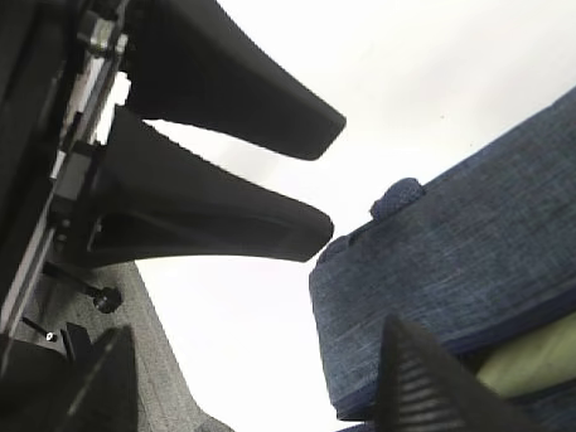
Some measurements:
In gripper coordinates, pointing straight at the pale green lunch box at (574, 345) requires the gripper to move down.
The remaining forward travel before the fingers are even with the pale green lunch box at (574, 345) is 50 millimeters.
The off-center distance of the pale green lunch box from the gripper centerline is 93 millimeters right.
